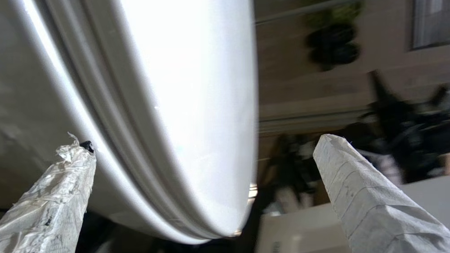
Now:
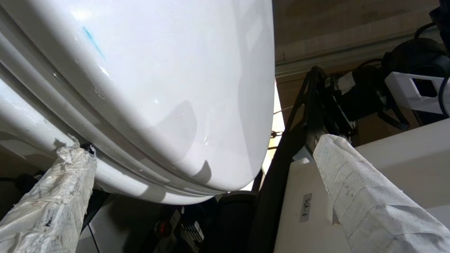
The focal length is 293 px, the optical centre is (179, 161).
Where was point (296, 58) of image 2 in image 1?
[266, 118]
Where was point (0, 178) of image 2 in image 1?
[0, 208]
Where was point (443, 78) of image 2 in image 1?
[380, 155]
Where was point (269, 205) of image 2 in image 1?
[246, 249]
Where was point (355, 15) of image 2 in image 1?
[315, 87]
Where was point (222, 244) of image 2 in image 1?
out of view
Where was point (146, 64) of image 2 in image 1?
[197, 158]
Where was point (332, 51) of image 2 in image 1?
[296, 115]
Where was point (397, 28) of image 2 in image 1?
[348, 104]
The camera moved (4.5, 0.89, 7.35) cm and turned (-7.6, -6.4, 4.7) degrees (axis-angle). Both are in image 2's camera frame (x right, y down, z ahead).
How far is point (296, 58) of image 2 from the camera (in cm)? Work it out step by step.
Same point in image 1: (266, 118)
Lens distortion: small
Without the rotation = (266, 118) rotated by (7.6, 6.4, -4.7) degrees = (301, 66)
Parallax in y = 66 - 58 = 8 px, too small to triangulate
Depth by eye: about 118.3 cm
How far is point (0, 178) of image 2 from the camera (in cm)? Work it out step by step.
Same point in image 1: (0, 208)
Lens distortion: small
Without the rotation = (0, 208) rotated by (7.6, 6.4, -4.7) degrees = (47, 179)
Parallax in x = 47 - 0 = 47 px
Pixels from centre = 47 - 179 = -132 px
Depth = (focal length * move right - pixels from centre * move ahead) / parallax = (293 * 4.5 - (-132) * 7.35) / 47 = (1318.5 - (-970.2)) / 47 = 2288.7 / 47 = 48.7 cm
